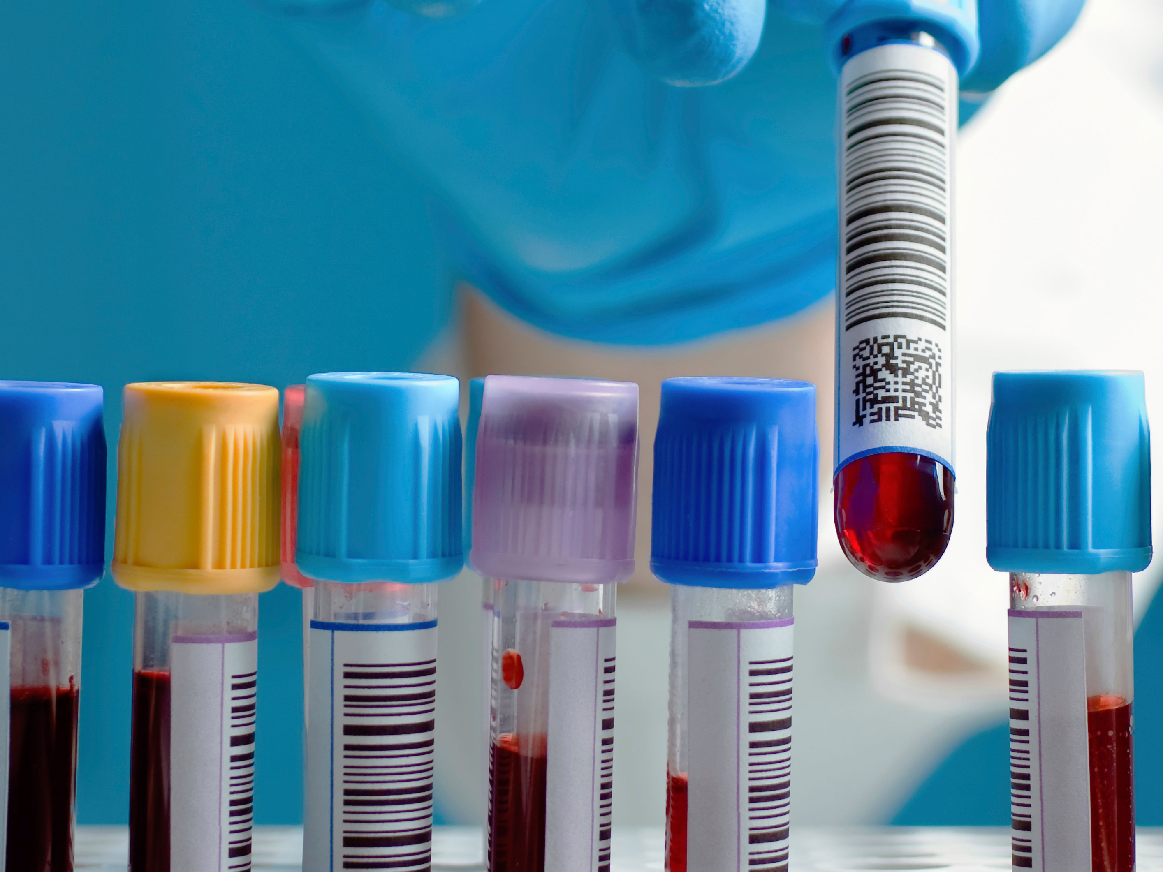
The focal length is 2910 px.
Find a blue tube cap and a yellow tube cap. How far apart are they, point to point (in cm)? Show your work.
Blue tube cap: pixel (1070, 475), depth: about 26.8 cm
Yellow tube cap: pixel (199, 487), depth: about 26.5 cm
Offset across the image: about 8.0 cm
Depth offset = 26.8 - 26.5 = 0.3 cm
Total distance = sqrt(offset across the image^2 + depth offset^2) = sqrt(8.0^2 + 0.3^2) = 8.0 cm
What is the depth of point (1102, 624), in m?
0.27
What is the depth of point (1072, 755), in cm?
26.6
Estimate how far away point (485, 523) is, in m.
0.27
